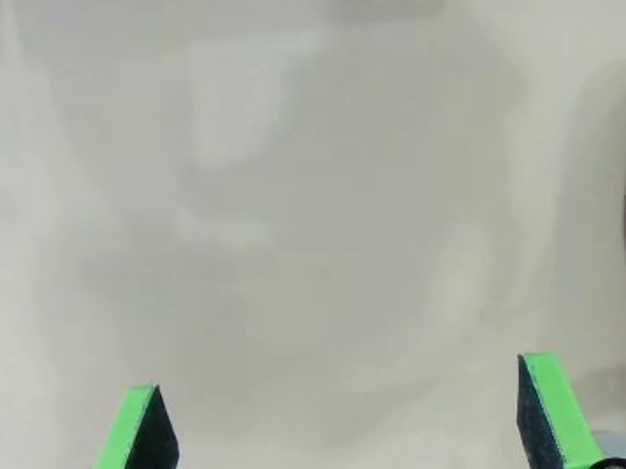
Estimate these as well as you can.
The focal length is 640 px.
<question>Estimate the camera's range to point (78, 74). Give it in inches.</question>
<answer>12.1 in</answer>
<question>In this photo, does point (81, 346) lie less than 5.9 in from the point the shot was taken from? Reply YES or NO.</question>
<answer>NO</answer>
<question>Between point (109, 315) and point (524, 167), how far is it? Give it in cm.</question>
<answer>24.3 cm</answer>
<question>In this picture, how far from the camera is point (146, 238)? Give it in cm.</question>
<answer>33.6 cm</answer>
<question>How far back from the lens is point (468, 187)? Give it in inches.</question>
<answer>12.5 in</answer>
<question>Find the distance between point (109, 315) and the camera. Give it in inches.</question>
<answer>13.9 in</answer>
